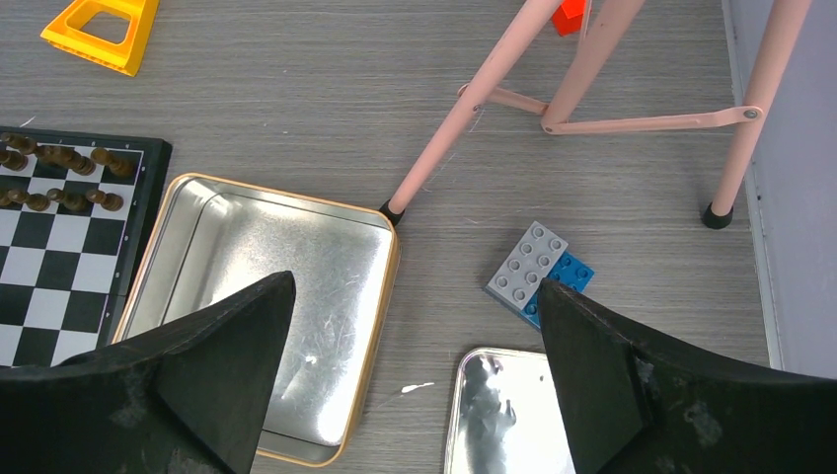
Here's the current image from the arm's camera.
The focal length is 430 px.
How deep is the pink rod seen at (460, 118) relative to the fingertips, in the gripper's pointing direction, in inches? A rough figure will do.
5 inches
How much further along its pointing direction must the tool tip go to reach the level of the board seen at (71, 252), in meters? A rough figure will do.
0.14 meters
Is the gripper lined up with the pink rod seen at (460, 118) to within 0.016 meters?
nope
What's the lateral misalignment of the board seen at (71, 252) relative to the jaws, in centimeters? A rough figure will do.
left: 30 centimeters
